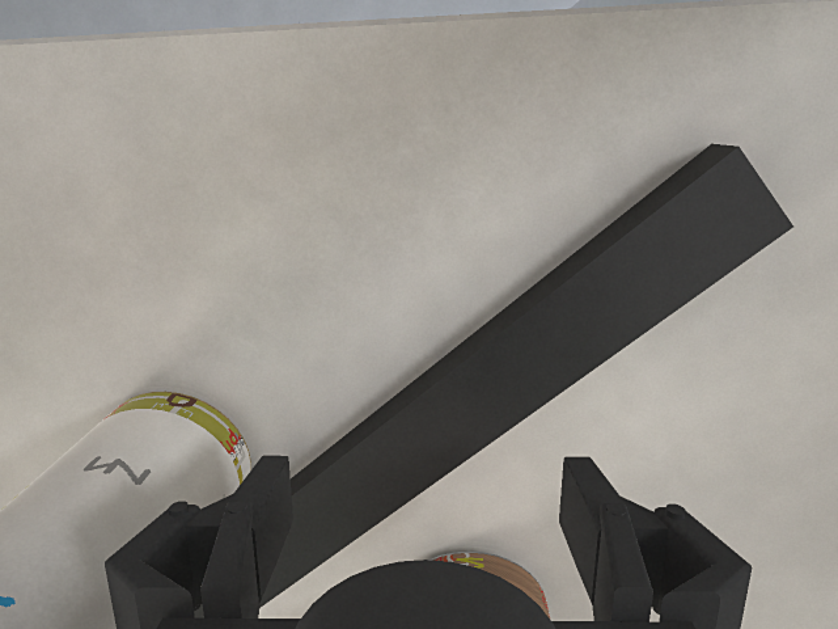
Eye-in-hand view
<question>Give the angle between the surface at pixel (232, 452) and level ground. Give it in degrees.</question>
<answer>approx. 90 degrees</answer>
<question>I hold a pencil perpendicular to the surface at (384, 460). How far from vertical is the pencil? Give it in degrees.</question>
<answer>approx. 0 degrees</answer>
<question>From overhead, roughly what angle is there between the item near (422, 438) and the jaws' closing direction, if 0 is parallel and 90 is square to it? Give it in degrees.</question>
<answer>approx. 42 degrees</answer>
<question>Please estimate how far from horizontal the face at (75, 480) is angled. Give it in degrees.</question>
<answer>approx. 90 degrees</answer>
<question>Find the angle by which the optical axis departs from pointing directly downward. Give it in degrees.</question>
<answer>approx. 21 degrees</answer>
